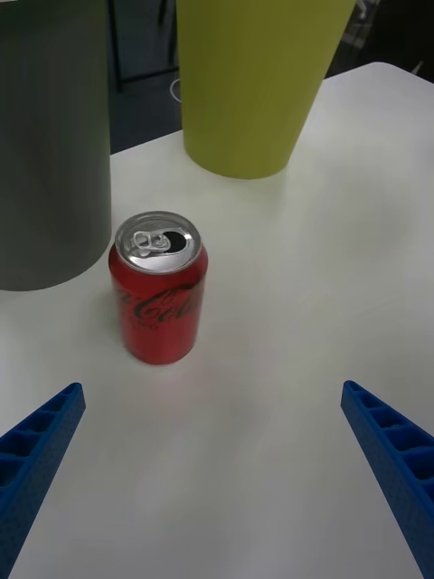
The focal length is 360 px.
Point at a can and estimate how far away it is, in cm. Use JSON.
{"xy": [157, 272], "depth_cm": 20.9}
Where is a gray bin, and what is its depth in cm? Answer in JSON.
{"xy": [54, 141], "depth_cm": 24.2}
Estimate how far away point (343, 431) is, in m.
0.290
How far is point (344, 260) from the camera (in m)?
0.410
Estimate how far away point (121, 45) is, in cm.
225.6
